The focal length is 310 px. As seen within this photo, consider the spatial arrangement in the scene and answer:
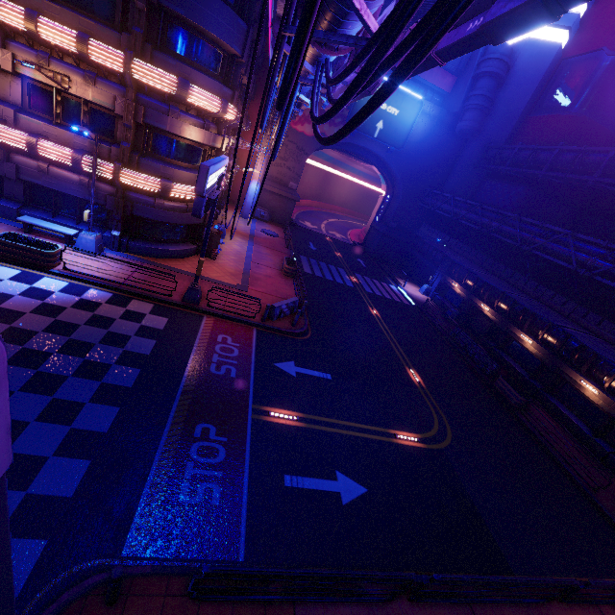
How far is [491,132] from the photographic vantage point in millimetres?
35719

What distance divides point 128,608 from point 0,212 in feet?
64.1

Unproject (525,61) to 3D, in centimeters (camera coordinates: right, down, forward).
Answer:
(2342, -2642, 3309)

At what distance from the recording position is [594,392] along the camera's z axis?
18.2 m

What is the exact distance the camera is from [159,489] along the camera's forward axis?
316 inches

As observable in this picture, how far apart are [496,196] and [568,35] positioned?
16.8m

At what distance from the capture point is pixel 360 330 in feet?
69.3

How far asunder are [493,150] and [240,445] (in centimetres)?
4097

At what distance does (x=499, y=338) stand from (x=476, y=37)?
87.5 feet

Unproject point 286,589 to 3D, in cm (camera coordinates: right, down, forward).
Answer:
(-47, 645, 704)

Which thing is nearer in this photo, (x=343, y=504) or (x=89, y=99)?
(x=343, y=504)

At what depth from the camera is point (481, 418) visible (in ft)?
55.6

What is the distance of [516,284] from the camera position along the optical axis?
25109 mm

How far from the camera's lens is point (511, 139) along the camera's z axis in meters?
35.2

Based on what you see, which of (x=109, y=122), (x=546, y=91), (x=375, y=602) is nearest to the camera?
(x=375, y=602)

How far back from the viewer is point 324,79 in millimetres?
9281

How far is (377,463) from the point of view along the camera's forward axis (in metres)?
11.5

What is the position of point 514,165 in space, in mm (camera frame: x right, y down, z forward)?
(22686, -15528, 33688)

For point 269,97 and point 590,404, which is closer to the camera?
point 269,97

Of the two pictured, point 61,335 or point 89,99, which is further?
point 89,99

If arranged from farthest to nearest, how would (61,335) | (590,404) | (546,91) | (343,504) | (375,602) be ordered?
(546,91) > (590,404) > (61,335) > (343,504) > (375,602)

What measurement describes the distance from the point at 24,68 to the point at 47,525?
18260 millimetres

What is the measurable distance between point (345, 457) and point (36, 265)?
15700mm
